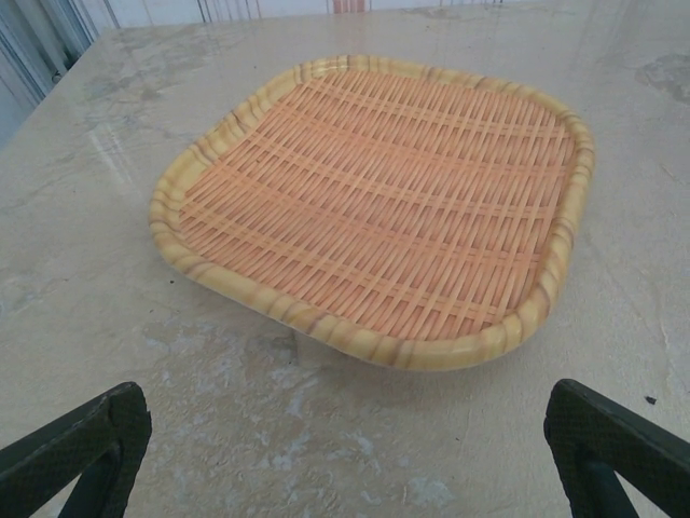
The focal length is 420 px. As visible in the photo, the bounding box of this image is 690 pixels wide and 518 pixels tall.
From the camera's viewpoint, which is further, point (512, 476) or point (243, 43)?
point (243, 43)

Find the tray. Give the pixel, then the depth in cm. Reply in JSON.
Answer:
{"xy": [367, 215], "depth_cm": 21.5}

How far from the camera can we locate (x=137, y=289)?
20.6cm

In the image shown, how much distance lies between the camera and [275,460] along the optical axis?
15.2cm

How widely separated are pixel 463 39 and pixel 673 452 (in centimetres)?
35.5

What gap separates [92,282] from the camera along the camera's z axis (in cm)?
21.1

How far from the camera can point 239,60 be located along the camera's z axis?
34.9 centimetres

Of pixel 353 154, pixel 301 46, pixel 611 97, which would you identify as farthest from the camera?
pixel 301 46

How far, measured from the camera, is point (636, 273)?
19.1 centimetres

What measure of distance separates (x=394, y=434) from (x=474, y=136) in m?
0.171

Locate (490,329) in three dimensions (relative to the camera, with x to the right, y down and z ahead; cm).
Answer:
(5.3, 2.6, 14.9)

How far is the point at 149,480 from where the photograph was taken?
0.494ft

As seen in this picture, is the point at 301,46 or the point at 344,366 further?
the point at 301,46

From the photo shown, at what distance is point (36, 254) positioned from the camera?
0.226m

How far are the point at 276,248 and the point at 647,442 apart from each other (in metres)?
0.156

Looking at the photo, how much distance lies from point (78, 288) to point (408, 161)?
187mm

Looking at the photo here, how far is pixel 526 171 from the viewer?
215 millimetres

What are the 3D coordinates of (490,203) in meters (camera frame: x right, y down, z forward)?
(0.073, -0.026, 0.206)
